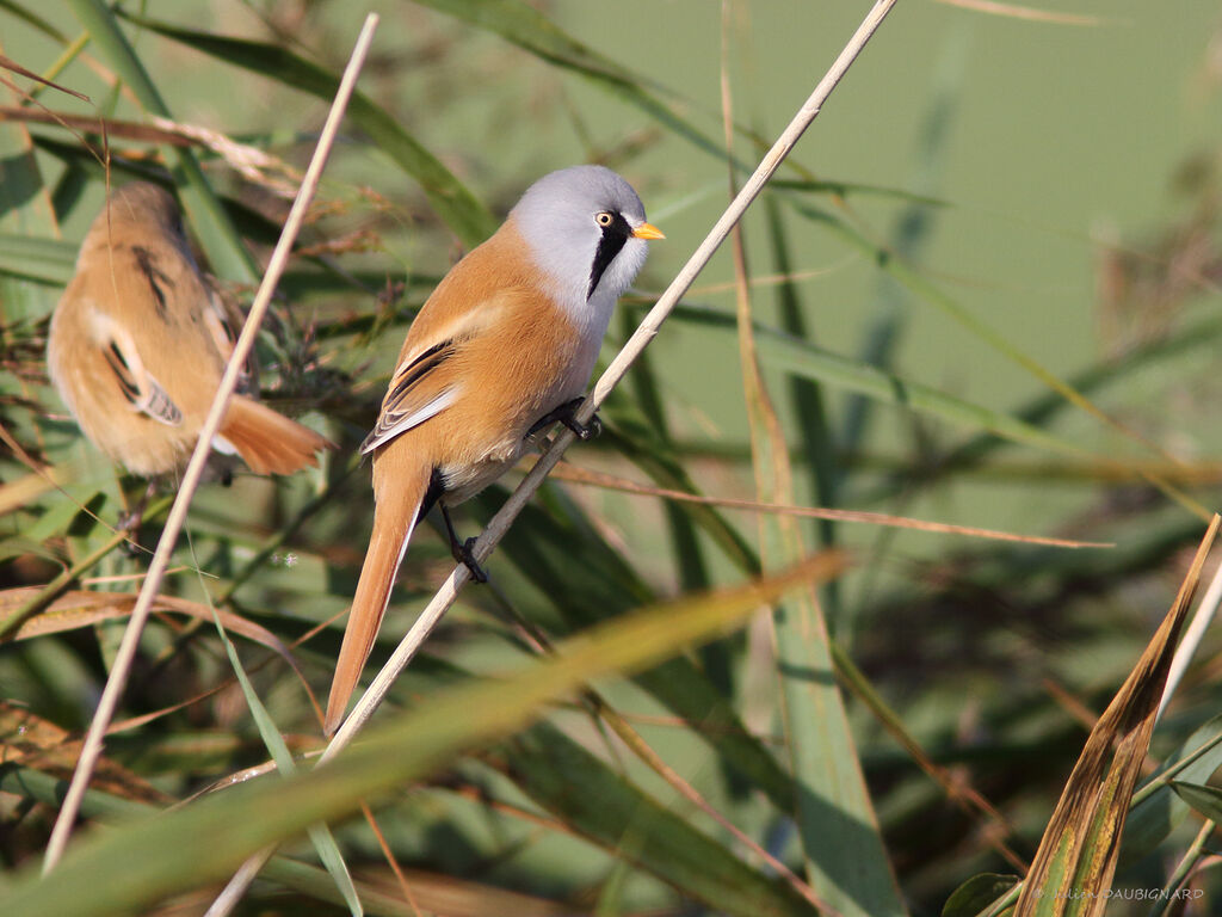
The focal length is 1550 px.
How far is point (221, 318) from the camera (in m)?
0.458
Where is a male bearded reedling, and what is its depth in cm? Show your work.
Pixel: (492, 371)
Opposite edges: (325, 724), (609, 171)
Span in the image = sqrt((609 - 325)^2 + (724 - 171)^2) = 622 px
Actual span: about 16.7 cm
Depth = focal length * actual span / span in the image = 1550 * 16.7 / 622 = 41.6 cm
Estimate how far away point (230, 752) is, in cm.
44.9
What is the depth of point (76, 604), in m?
0.391
